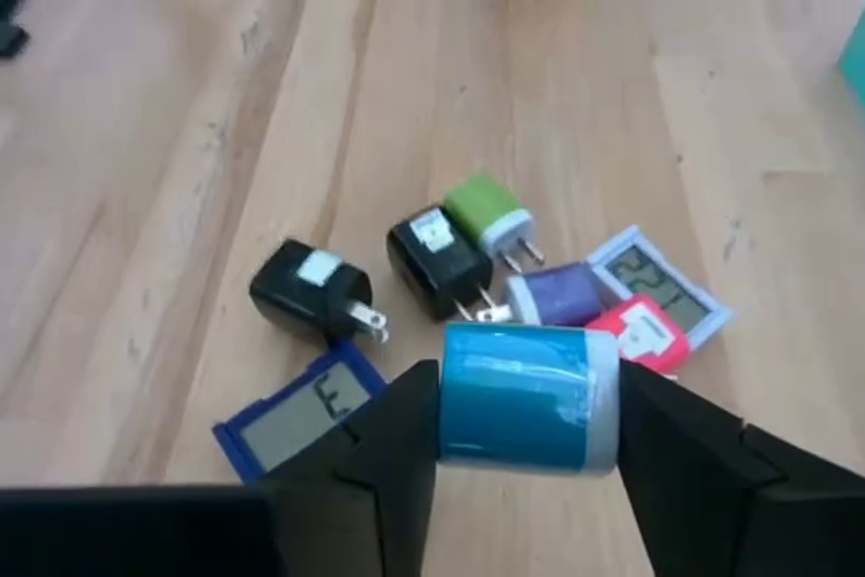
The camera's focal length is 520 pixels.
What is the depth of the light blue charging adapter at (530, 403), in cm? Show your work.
True span ≈ 2.7 cm
Edge pixels: (526, 471), (535, 327)
Apparent span = √((535 − 526)² + (471 − 327)²) = 144 px
Depth = focal length × true span / apparent span = 520 × 2.7 / 144 = 9.8 cm
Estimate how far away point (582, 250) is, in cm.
25.9
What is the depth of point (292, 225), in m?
0.259
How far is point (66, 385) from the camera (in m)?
0.213
